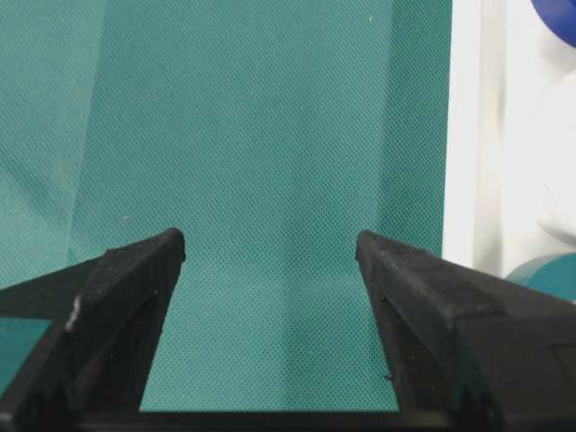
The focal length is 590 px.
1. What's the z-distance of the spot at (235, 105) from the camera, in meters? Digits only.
0.236
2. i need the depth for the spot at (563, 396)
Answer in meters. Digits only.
0.078
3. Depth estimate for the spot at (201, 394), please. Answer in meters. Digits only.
0.220
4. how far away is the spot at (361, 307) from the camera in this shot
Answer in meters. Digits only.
0.233
